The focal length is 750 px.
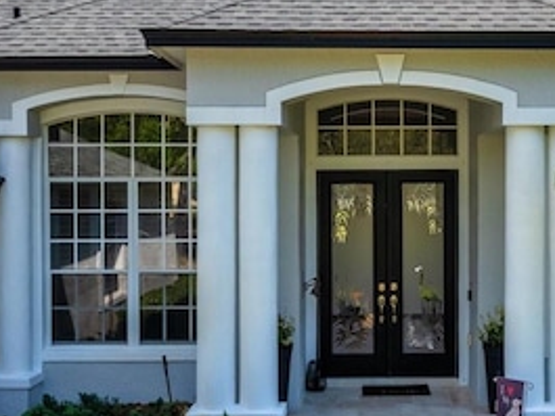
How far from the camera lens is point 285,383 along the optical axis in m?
8.67

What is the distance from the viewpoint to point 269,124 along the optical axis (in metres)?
7.41

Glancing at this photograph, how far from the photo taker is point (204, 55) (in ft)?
24.4

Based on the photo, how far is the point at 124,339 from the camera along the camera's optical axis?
9.37 m

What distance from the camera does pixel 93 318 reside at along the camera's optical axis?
30.9 ft

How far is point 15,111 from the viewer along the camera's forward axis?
8.98 metres

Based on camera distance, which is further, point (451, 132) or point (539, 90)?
point (451, 132)

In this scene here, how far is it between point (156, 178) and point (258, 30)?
2.92 metres

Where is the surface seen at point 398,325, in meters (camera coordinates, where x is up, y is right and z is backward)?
(-1.59, 1.65, -9.96)

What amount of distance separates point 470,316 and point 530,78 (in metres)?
3.58

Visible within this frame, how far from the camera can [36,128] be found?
9222 millimetres

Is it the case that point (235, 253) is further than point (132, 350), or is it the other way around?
point (132, 350)

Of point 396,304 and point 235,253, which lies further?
point 396,304

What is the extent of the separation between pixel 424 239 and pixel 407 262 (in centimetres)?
39

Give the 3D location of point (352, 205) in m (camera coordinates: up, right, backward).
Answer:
(0.03, 1.04, -10.09)

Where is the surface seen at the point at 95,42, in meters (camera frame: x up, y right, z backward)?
(1.87, -2.01, -8.89)

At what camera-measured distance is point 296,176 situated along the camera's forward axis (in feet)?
31.0

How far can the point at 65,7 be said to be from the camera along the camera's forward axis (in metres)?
10.5

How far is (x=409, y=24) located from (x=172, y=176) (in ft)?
12.1

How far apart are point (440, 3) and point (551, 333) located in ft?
11.5

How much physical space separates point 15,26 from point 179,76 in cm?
201
